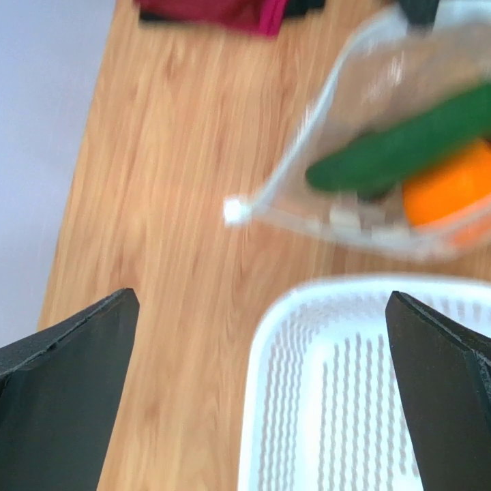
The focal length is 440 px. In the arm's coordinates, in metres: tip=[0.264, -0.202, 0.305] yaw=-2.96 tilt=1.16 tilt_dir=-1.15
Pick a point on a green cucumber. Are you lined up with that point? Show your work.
Green cucumber: pixel (417, 136)
Where the gripper would land if lowered straight down: (422, 335)
Error right in the image ≈ 0.031 m
Error up in the image ≈ 0.121 m
Image right, in the arm's axes = (cos(yaw), sin(yaw)) = (cos(-2.96), sin(-2.96)) = (-0.984, -0.181)
Image up, in the arm's axes = (-sin(yaw), cos(yaw)) = (0.181, -0.984)
Move = error right · image right + error up · image up = 0.031 · (-0.984, -0.181) + 0.121 · (0.181, -0.984) = (-0.009, -0.125) m
Goal = tip + move = (0.264, -0.202) + (-0.009, -0.125) = (0.255, -0.327) m
Length of the move = √((-0.009)² + (-0.125)²) = 0.125 m
Lined up (within 0.02 m)? 0.125 ≥ 0.02, so no
